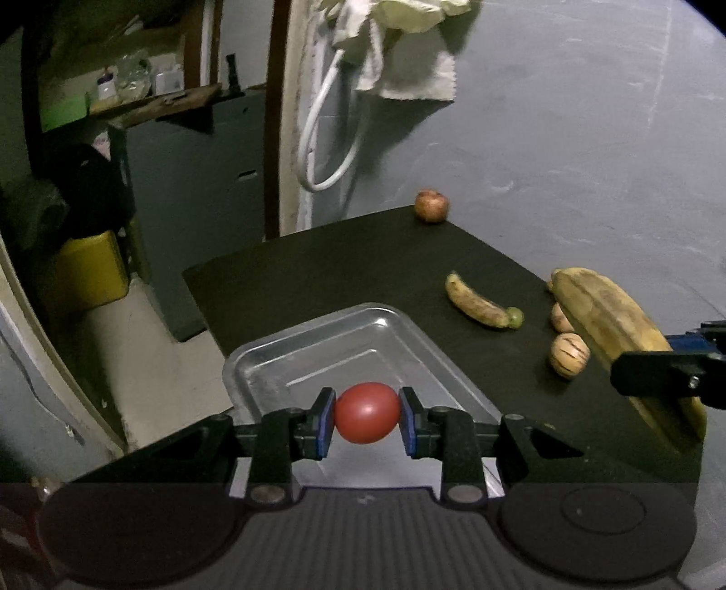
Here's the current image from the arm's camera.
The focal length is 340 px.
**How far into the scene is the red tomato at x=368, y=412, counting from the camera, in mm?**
143

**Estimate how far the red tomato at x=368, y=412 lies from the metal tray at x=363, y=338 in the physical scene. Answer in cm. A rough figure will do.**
22

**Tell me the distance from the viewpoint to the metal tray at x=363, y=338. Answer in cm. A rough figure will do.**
36

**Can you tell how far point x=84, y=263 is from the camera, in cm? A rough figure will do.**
108

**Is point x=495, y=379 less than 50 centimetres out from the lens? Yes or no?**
Yes.

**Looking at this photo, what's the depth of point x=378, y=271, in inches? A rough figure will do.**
18

